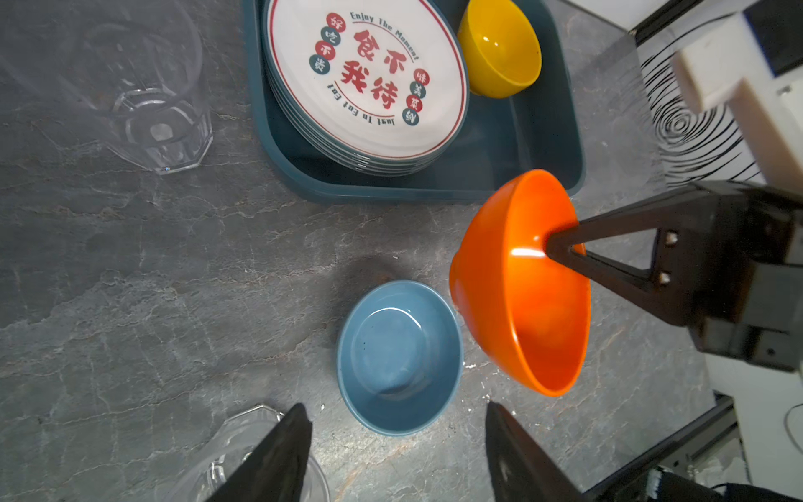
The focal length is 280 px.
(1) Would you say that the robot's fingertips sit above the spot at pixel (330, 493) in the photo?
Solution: Yes.
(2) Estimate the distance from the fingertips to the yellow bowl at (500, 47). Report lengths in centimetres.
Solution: About 42.0 centimetres.
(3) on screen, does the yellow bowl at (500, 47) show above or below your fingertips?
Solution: Above.
